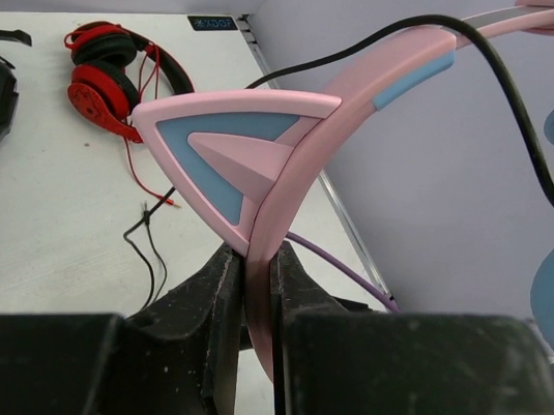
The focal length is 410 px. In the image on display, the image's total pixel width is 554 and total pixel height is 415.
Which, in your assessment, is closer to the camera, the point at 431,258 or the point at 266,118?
the point at 266,118

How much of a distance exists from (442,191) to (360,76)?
66.3cm

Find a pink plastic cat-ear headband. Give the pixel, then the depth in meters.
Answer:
[292, 184], 0.113 meters

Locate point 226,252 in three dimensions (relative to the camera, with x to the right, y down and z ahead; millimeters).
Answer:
(-16, 14, 131)

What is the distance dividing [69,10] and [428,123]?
23.64 inches

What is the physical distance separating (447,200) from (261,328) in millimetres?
649

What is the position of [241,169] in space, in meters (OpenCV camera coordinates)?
(-0.010, -0.010, 0.111)

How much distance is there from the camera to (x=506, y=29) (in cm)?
10.3

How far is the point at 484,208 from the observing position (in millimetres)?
672

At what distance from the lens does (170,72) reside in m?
0.647

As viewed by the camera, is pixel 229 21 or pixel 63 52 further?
pixel 229 21

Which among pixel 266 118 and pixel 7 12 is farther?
pixel 7 12

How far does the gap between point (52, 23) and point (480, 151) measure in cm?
68.2

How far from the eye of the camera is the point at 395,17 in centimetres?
67.1

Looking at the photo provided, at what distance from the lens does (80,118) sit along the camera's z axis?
562 millimetres

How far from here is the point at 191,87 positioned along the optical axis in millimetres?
647

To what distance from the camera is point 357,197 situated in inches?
32.90

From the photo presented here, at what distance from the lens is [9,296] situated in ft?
1.465
